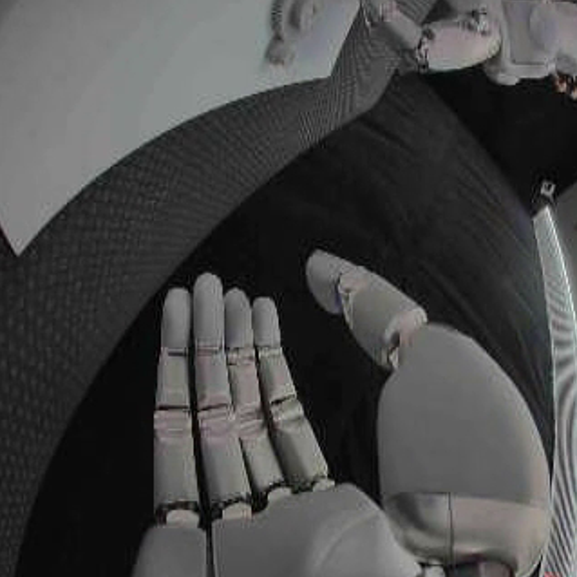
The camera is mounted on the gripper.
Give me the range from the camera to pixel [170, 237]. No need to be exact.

0.26 meters

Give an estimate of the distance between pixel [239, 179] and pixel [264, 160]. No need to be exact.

0.05 meters

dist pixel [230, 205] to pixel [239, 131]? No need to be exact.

0.10 meters

